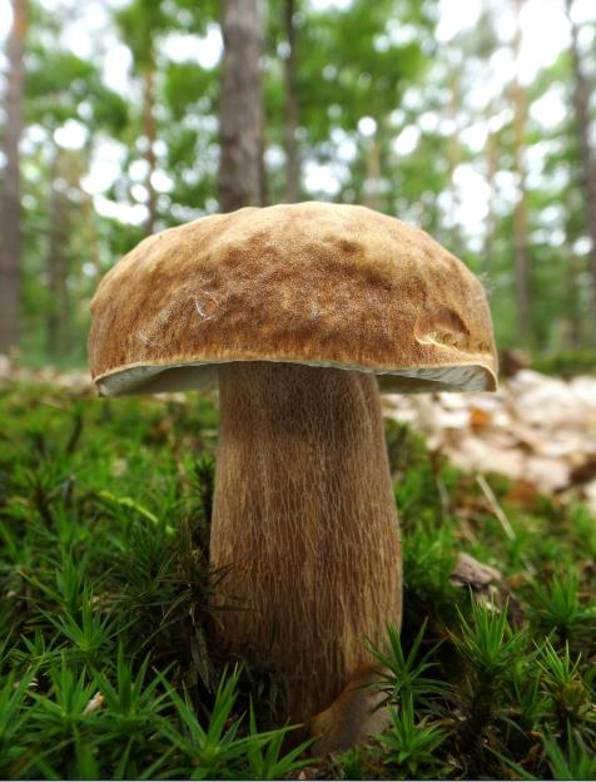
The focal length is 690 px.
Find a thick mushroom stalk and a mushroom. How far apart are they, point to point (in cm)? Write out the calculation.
Thick mushroom stalk: at (303, 523), depth ≈ 19.5 cm
Mushroom: at (299, 412), depth ≈ 19.9 cm
Difference across the image ≈ 3.1 cm
Depth difference = 19.9 − 19.5 = 0.4 cm
Total distance = √(difference across the image² + depth difference²) = √(3.1² + 0.4²) = 3.1 cm
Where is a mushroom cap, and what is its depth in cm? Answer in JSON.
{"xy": [292, 303], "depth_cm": 16.2}
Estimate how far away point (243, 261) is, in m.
0.169
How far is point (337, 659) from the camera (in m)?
0.193
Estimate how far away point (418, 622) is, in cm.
22.0
